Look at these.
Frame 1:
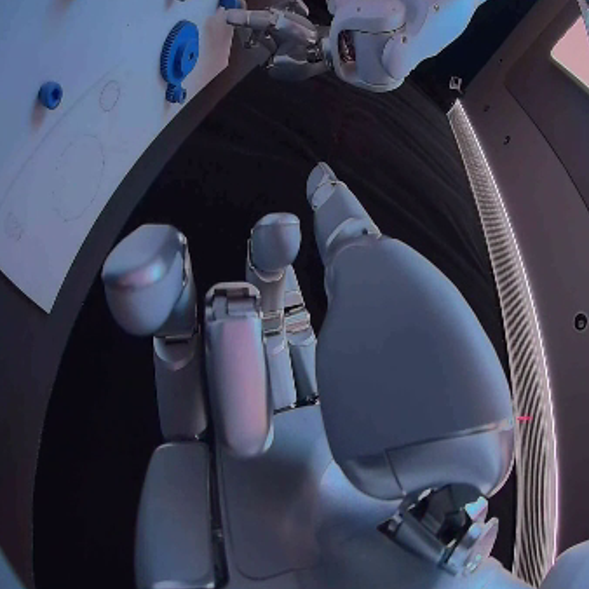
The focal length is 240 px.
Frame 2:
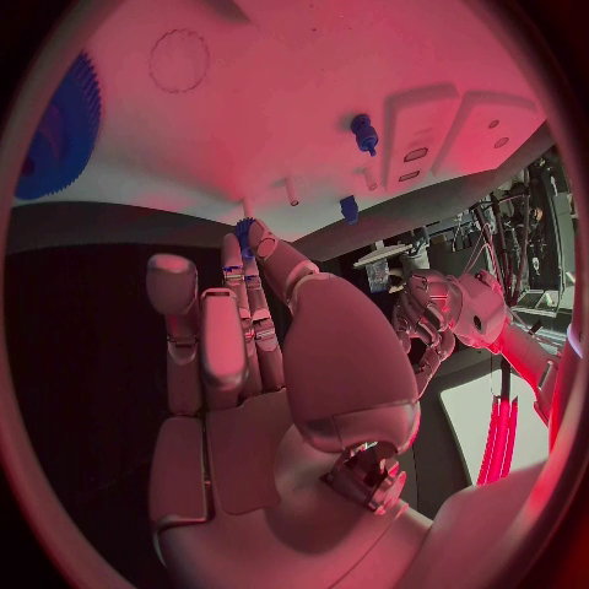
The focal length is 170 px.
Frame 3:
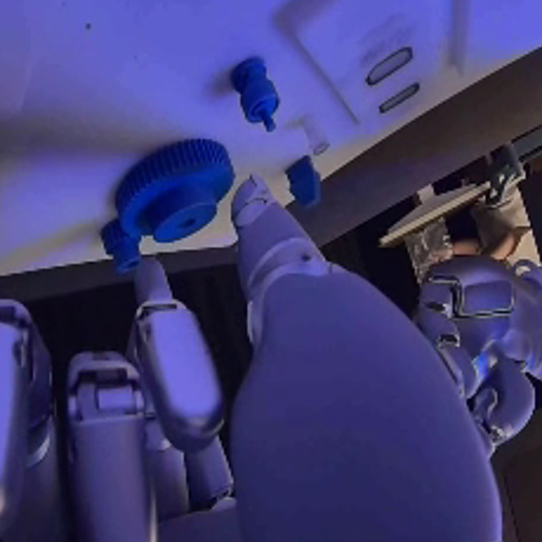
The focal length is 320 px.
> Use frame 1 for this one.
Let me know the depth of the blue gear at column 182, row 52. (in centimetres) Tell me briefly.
About 18.8 cm from the camera.
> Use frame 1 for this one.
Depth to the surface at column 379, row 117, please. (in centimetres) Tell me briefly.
It's about 128.8 cm away.
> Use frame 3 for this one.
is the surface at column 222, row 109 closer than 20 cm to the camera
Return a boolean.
true
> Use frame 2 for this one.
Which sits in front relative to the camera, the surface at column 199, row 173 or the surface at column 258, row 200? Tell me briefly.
The surface at column 199, row 173, I think.
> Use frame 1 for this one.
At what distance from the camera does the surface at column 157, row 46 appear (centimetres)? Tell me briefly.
Its depth is about 16.7 cm.
